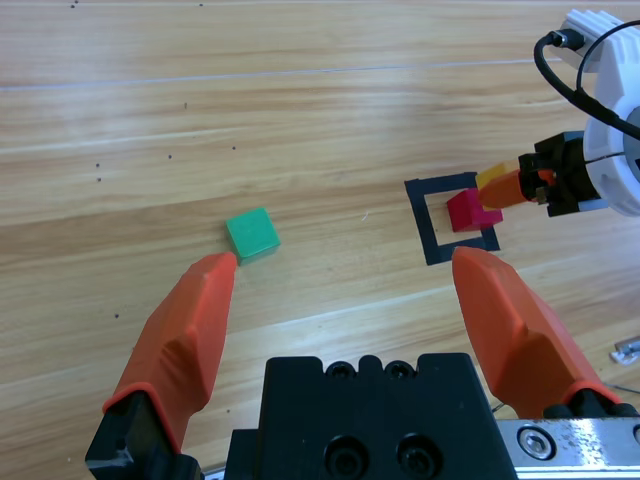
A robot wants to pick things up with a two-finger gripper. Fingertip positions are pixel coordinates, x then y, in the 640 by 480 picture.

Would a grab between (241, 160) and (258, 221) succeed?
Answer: No

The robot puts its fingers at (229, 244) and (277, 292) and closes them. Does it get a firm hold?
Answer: No

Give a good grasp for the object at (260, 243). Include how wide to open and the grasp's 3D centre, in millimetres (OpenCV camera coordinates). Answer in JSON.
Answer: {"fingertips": [[221, 251], [279, 229]], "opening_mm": 63, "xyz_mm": [-69, -3, 398]}

